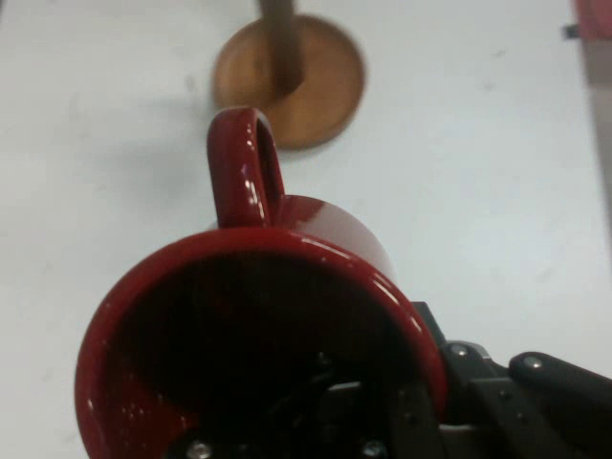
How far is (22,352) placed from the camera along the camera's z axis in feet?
1.595

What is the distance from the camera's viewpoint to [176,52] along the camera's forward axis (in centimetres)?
59.2

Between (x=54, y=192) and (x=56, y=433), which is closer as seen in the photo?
(x=56, y=433)

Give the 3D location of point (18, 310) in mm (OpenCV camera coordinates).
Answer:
(-246, 70, 500)

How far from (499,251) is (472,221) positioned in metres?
0.035

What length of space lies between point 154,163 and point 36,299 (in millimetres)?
158

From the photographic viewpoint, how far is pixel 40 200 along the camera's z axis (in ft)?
1.766

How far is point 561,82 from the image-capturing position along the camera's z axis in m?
0.553

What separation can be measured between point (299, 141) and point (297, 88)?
0.057 meters

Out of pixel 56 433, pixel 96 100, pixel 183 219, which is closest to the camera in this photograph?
pixel 56 433

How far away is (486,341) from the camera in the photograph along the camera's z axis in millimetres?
466

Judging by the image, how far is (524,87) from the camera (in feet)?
1.813

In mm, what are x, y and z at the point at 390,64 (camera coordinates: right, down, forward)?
(83, -162, 571)

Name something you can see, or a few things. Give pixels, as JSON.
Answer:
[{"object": "red mug", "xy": [259, 325]}]

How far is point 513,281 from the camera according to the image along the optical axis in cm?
48.2

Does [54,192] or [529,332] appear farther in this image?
[54,192]

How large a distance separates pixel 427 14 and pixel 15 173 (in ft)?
1.415

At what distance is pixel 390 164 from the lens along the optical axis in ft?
1.741
